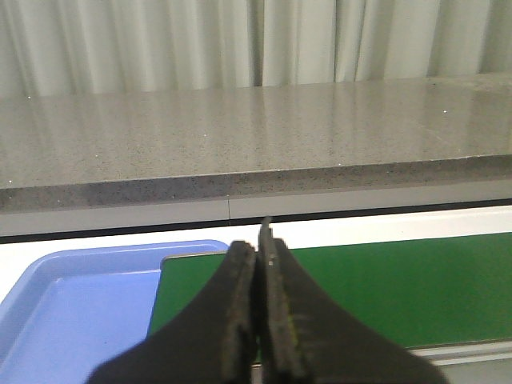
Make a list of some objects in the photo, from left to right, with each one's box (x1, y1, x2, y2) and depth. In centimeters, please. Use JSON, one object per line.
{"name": "blue plastic tray", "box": [0, 241, 227, 384], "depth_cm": 47.6}
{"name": "white curtain", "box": [0, 0, 512, 98], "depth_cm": 111.0}
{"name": "green board", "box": [150, 233, 512, 346], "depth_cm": 38.3}

